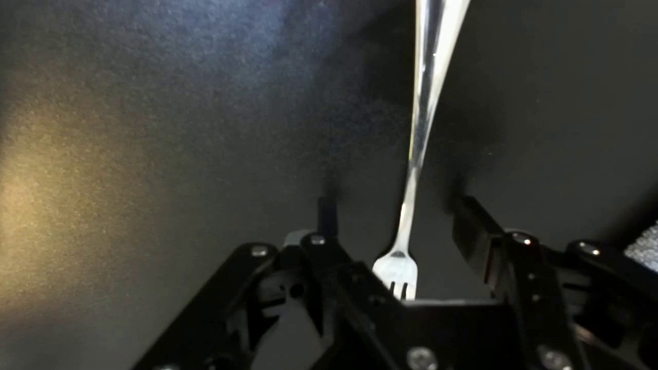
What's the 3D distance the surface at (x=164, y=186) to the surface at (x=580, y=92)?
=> 18.7cm
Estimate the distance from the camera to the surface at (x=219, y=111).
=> 16.4cm
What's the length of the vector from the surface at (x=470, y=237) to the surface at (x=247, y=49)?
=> 11.6cm
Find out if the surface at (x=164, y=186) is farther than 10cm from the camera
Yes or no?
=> yes
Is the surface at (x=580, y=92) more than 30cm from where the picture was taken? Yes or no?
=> no
